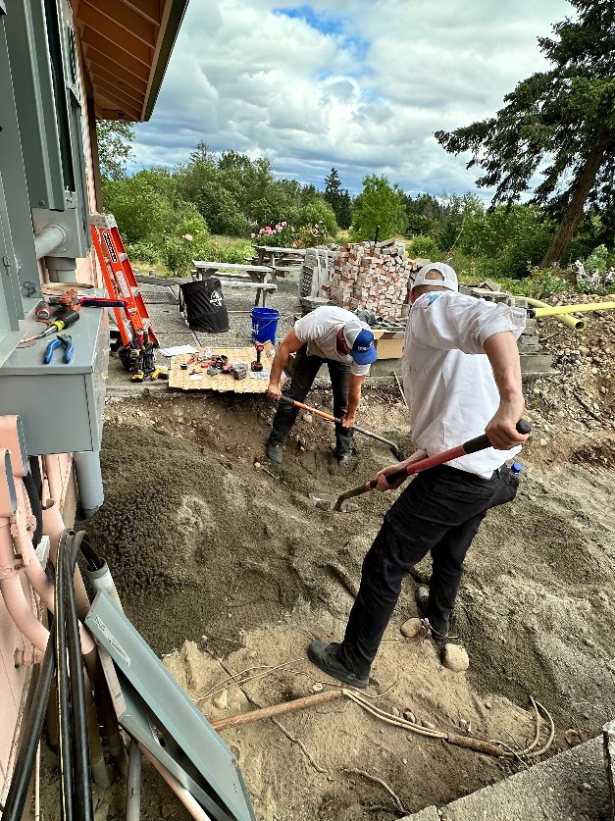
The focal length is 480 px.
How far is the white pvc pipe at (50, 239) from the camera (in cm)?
213.6
